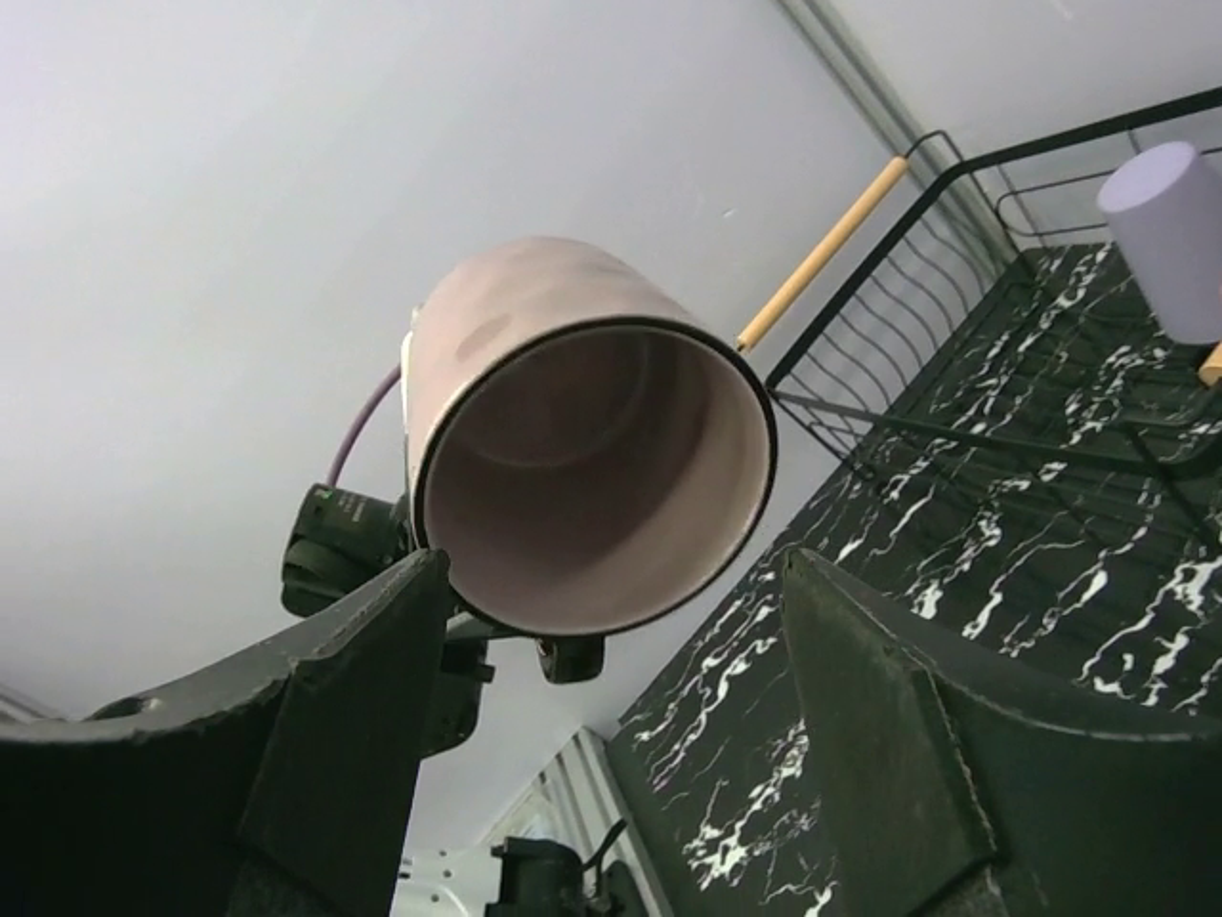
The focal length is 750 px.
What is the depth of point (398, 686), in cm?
11.6
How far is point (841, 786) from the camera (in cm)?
10.9
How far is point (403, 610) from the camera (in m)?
0.120
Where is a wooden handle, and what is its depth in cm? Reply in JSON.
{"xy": [898, 167], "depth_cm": 73.8}
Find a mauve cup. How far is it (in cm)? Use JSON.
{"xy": [1159, 201], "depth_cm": 48.6}
